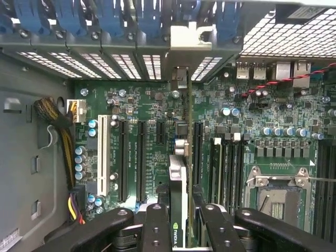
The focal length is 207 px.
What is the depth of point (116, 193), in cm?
23.1
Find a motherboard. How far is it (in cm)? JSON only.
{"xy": [153, 105], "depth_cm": 22.8}
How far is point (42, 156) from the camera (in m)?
0.181
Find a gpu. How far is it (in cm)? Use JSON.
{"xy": [178, 181], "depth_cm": 13.3}
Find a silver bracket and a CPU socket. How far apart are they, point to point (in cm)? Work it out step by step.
Silver bracket: at (185, 42), depth ≈ 11.7 cm
CPU socket: at (275, 189), depth ≈ 23.2 cm
Gap in the image plane ≈ 16.3 cm
Depth gap = 23.2 − 11.7 = 11.5 cm
Straight-line distance = √(gap in the image plane² + depth gap²) = √(16.3² + 11.5²) = 19.9 cm
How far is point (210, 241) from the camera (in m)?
0.079
